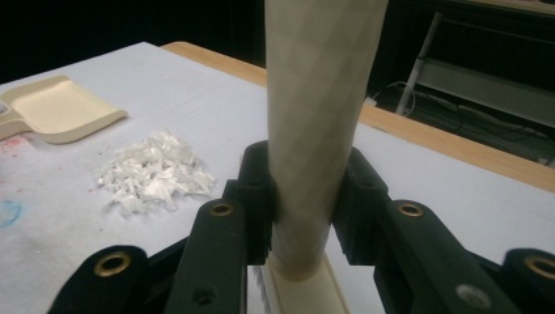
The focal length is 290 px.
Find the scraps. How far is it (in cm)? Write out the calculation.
Position in the image: (153, 173)
Edge pixels: (113, 194), (196, 157)
Apparent size = √((196 - 113)² + (194 - 157)²) = 91 px
Physical size ≈ 9.7 cm
Depth = focal length × physical size / apparent size = 290 × 9.7 / 91 = 30.9 cm
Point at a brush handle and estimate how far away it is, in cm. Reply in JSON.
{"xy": [314, 111], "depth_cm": 6.6}
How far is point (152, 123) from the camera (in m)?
0.405
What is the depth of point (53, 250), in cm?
25.1
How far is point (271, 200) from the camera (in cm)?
9.2
